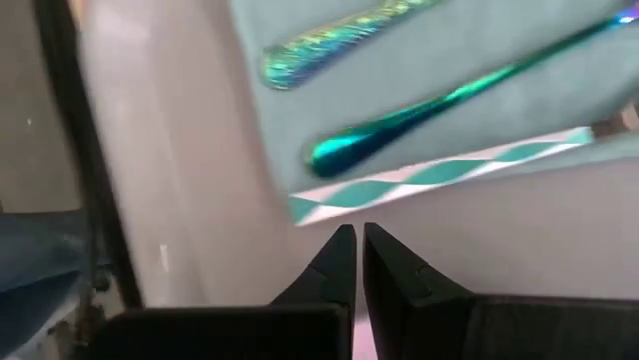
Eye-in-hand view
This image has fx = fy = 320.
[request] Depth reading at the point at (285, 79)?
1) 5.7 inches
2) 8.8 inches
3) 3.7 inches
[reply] 1)
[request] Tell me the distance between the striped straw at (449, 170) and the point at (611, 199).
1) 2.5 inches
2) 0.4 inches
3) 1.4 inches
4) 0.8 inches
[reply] 1)
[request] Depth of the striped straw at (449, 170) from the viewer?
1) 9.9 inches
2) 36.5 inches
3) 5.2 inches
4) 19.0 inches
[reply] 3)
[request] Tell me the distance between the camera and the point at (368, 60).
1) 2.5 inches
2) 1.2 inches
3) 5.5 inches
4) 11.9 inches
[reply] 3)
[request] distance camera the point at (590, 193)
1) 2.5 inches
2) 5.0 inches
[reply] 2)
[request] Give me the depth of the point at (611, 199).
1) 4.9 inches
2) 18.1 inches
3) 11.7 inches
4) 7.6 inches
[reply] 1)
